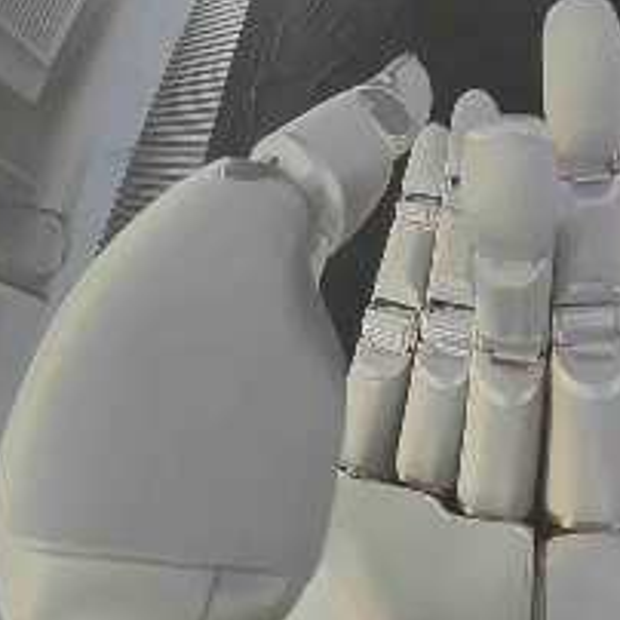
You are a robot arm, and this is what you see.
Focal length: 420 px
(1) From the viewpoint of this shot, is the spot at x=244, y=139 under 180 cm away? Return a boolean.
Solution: True
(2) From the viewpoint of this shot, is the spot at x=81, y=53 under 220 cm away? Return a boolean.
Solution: True
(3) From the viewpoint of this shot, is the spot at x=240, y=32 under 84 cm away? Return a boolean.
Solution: False
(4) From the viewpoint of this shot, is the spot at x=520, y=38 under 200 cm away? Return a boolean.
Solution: True
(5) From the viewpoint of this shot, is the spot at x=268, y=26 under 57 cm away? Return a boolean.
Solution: False
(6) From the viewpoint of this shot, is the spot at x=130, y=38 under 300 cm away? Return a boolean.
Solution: True
